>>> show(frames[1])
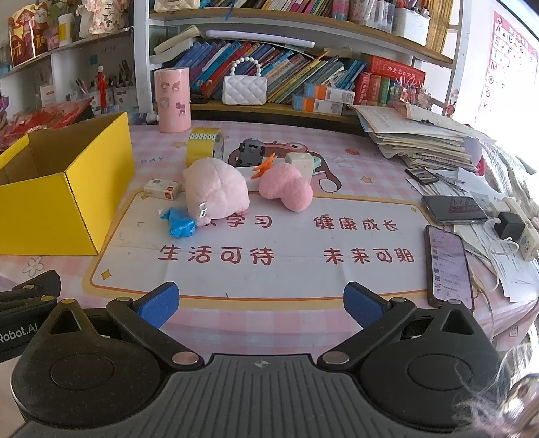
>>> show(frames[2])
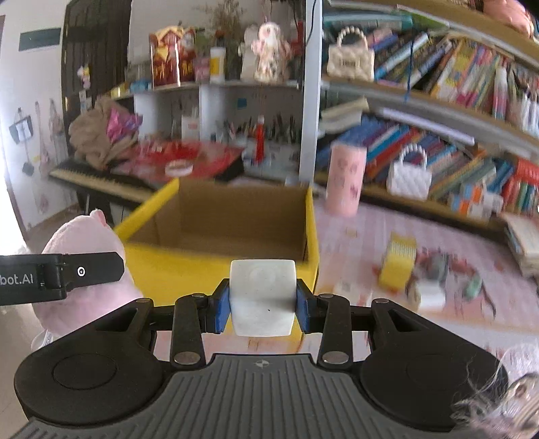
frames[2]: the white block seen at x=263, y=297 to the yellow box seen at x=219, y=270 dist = 13.6 centimetres
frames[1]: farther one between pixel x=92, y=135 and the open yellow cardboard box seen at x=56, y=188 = pixel x=92, y=135
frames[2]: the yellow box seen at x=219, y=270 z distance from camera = 24.8 centimetres
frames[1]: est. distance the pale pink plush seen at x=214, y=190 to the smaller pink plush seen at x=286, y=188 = 10.9 centimetres
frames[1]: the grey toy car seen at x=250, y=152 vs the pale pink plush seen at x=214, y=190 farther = the grey toy car
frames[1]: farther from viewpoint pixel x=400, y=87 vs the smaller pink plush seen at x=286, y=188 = pixel x=400, y=87
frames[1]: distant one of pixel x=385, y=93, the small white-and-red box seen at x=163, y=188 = pixel x=385, y=93
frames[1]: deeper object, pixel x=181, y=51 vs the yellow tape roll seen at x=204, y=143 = pixel x=181, y=51
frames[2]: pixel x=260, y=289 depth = 12.2 centimetres
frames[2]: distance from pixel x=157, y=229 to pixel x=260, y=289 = 30.3 centimetres
